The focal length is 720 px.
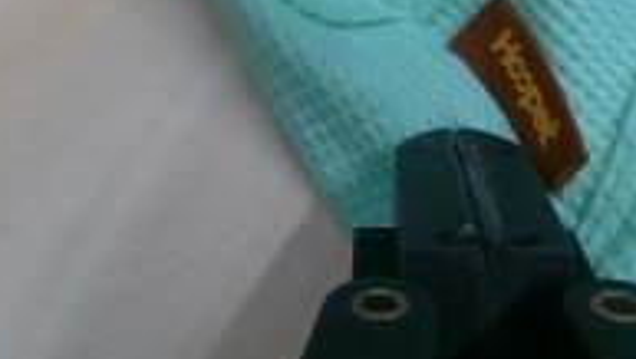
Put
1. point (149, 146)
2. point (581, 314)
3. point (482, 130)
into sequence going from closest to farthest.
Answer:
1. point (581, 314)
2. point (482, 130)
3. point (149, 146)

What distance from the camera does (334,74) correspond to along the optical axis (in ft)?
0.32

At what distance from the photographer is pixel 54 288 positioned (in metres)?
0.12

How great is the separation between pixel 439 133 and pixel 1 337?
7.2cm

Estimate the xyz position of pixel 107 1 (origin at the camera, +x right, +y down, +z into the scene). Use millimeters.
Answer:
(-37, -31, 128)

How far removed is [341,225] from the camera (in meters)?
0.10

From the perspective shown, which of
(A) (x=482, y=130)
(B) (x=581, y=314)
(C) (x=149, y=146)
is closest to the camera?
(B) (x=581, y=314)

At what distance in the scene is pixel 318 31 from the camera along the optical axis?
0.337ft

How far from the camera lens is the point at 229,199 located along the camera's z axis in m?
0.12

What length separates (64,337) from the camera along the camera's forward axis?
0.11 metres

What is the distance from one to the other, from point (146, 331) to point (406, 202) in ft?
0.16

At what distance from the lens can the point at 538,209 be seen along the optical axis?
0.267 ft

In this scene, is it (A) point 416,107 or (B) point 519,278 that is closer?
(B) point 519,278

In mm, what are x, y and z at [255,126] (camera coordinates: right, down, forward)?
(-10, -9, 116)

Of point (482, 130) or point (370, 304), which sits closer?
point (370, 304)

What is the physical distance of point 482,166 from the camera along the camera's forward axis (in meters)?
0.09

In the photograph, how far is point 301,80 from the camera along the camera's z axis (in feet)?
0.33

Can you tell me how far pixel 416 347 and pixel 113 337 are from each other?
0.204 feet

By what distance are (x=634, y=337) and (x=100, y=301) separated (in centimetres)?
7.9

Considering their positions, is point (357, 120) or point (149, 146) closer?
point (357, 120)

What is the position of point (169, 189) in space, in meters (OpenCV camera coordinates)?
(-0.023, 0.001, 0.118)

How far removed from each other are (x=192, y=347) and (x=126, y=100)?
0.139 ft
